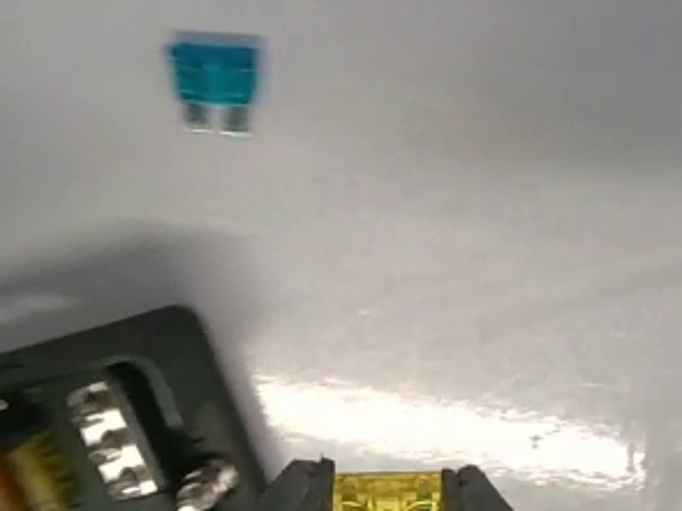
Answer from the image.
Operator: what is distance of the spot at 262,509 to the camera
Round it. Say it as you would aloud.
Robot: Eleven centimetres
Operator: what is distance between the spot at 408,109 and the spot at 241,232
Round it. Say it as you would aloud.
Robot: Five centimetres
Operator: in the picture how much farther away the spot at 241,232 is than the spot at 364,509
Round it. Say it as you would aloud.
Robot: Eight centimetres
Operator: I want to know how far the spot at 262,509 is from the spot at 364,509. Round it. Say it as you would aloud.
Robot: Two centimetres
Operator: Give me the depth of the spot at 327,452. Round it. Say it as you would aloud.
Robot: Twenty-two centimetres
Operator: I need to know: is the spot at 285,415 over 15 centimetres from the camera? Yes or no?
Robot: Yes
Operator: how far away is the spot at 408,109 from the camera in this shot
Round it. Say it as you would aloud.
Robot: Twenty centimetres
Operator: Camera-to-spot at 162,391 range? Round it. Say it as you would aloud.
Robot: Twenty centimetres
